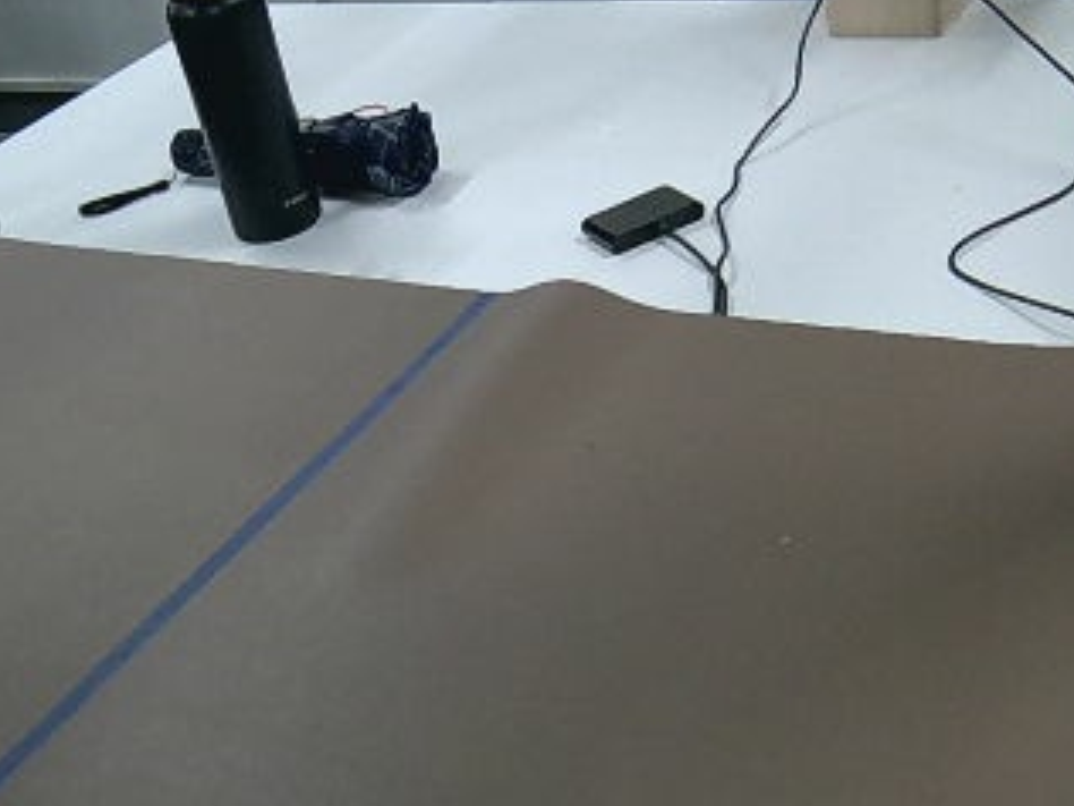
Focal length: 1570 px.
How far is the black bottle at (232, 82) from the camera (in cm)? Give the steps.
Real size ≈ 6.9 cm
Endpoints: (190, 96), (281, 66)
Apparent size = sqrt((281 - 190)^2 + (96 - 66)^2) = 96 px
Depth = focal length * real size / apparent size = 1570 * 6.9 / 96 = 112.8 cm
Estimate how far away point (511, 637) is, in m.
0.592
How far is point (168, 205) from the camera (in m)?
1.273
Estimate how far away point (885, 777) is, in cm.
49.9
